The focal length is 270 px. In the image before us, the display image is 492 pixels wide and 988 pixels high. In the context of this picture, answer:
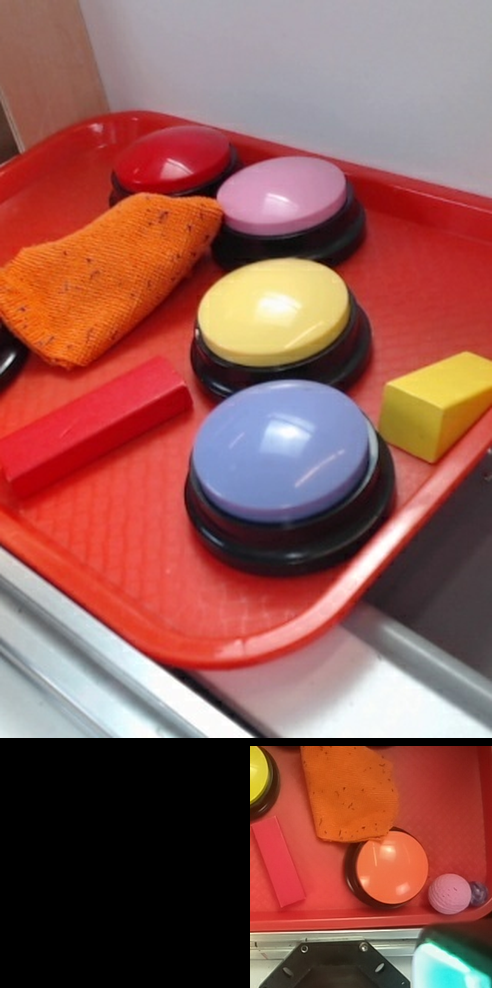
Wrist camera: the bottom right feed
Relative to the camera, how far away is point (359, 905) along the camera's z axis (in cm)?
29.2

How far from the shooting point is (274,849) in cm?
26.3

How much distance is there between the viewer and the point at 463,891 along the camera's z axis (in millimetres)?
291

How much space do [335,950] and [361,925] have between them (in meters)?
0.036

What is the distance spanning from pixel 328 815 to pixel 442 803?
134 millimetres

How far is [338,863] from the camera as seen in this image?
0.948 ft

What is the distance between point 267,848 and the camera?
0.262 m

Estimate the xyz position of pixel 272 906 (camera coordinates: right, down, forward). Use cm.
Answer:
(-10.2, 4.2, 26.9)

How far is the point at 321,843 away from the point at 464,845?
16.3 cm

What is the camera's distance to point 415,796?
320 millimetres

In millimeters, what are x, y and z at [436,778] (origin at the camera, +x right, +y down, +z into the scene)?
(75, -101, 327)

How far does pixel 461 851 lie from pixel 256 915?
239mm

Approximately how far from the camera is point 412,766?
0.321 metres

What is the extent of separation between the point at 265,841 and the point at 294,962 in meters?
0.126

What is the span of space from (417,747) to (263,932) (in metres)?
0.272

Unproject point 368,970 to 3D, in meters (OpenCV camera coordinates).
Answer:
(-0.001, 0.104, 0.271)

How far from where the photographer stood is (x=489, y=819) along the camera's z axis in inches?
13.10

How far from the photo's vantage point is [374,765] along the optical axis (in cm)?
28.1
